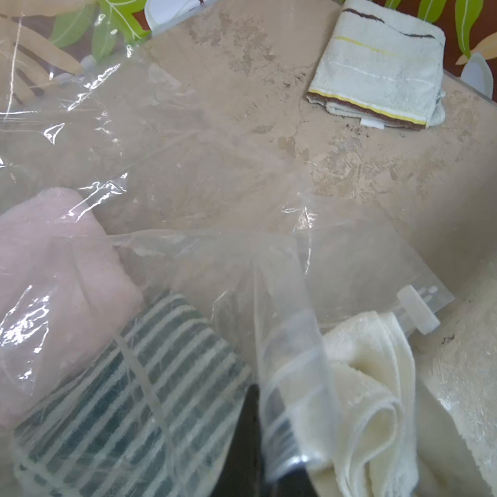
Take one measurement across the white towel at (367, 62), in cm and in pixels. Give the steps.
Real size ≈ 17.9 cm
Edge pixels: (326, 47), (442, 91)
Size in pixels = √((442 - 326)² + (91 - 47)²) = 124 px
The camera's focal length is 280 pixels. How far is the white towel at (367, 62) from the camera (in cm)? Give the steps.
Distance = focal length × real size / size in pixels = 280 × 17.9 / 124 = 40.4 cm
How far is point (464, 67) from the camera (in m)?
0.49
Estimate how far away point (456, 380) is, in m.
0.28
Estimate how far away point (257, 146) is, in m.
0.39
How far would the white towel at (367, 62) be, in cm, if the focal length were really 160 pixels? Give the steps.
Distance = focal length × real size / size in pixels = 160 × 17.9 / 124 = 23.1 cm
